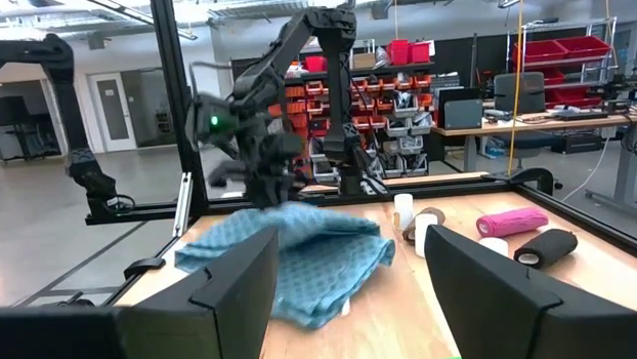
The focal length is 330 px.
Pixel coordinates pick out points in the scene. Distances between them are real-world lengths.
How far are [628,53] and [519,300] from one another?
5.740 m

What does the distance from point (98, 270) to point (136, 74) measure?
142.13 inches

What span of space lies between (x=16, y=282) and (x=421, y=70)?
3201 mm

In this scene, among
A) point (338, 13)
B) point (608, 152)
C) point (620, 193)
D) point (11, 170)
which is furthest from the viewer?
point (11, 170)

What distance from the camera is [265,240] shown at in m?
0.092

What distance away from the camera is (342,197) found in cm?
75.7

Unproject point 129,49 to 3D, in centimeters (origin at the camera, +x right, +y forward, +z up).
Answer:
(-283.2, 494.1, 194.1)

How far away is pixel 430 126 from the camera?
2.280m

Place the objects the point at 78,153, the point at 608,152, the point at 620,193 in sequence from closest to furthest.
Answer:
the point at 78,153
the point at 620,193
the point at 608,152

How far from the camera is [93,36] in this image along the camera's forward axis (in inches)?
192.20

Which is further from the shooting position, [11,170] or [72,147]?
[11,170]

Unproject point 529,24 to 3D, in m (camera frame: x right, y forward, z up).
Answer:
(2.915, 4.524, 2.137)

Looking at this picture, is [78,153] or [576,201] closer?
[78,153]

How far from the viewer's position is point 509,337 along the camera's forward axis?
0.065 m

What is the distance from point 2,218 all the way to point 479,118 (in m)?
4.932

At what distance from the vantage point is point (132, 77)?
16.508ft

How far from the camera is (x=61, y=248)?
282.2 cm

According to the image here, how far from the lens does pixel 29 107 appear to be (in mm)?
4992

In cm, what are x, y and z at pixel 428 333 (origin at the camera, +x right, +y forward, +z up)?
(11.5, 34.2, -16.1)

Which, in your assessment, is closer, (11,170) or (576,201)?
(576,201)

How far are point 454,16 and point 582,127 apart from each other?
3.205 m

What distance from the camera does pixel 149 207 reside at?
80.1 centimetres

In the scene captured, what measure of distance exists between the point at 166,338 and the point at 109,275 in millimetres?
2833
